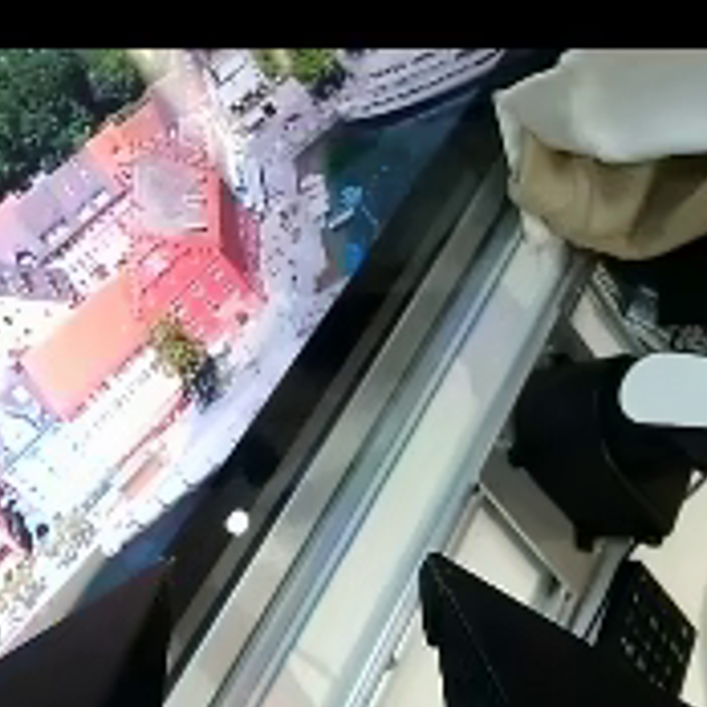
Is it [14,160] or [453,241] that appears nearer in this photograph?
[14,160]

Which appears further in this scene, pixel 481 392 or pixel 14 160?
pixel 481 392

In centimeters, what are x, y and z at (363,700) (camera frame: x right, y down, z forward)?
(0.6, 21.2, 58.4)

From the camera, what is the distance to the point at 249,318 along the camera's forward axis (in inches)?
22.96

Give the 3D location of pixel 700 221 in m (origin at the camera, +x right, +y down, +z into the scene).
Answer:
(0.251, -0.096, 0.714)

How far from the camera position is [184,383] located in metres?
0.548

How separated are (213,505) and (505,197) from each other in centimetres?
35.7

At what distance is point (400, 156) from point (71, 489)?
33.5 cm

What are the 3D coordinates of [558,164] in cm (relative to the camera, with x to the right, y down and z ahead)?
(15.5, -14.3, 74.8)

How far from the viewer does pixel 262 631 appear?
0.556 meters

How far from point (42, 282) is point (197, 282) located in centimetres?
9.3

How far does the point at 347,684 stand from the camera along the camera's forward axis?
0.590 metres

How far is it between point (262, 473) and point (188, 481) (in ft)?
0.167

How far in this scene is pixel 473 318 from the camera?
71.1 cm

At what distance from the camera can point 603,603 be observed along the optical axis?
2.494ft

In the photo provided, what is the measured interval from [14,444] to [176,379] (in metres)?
0.101

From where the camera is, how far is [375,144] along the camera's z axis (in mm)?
675

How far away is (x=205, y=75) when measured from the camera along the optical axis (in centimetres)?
58.5

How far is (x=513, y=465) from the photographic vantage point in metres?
0.707

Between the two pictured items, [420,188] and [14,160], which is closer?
[14,160]

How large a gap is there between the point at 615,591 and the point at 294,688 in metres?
0.315
